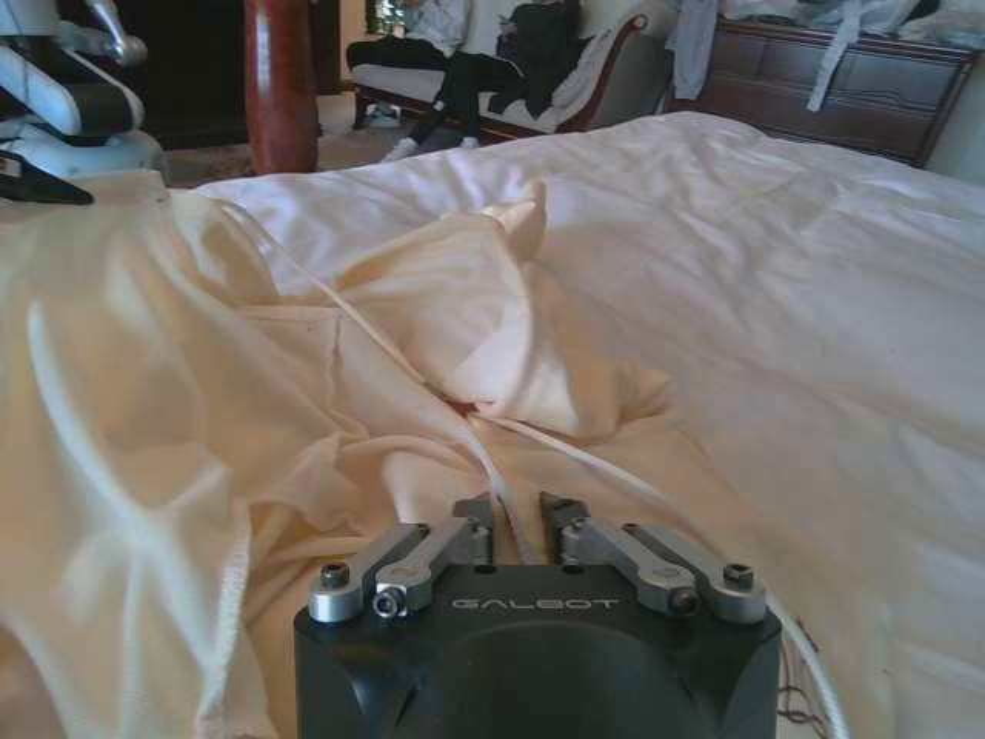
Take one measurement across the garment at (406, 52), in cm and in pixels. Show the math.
Physical size ≈ 60.0 cm
Opposite edges: (347, 51), (442, 53)
Size in pixels = √((442 - 347)² + (53 - 51)²) = 95 px
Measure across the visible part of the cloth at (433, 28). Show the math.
Physical size ≈ 38.9 cm
Opposite edges: (408, 28), (467, 28)
Size in pixels = 467 - 408 = 59 px
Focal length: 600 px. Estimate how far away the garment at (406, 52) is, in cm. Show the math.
Distance = focal length × physical size / size in pixels = 600 × 60.0 / 95 = 378.9 cm
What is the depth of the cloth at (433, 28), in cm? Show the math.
Distance = focal length × physical size / size in pixels = 600 × 38.9 / 59 = 395.6 cm
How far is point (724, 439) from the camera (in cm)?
37.3
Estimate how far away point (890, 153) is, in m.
2.459
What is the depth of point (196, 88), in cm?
298.6
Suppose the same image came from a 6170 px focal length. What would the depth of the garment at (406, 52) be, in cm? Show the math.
Distance = focal length × physical size / size in pixels = 6170 × 60.0 / 95 = 3896.8 cm
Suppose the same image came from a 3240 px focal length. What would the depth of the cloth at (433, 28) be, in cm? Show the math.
Distance = focal length × physical size / size in pixels = 3240 × 38.9 / 59 = 2136.2 cm
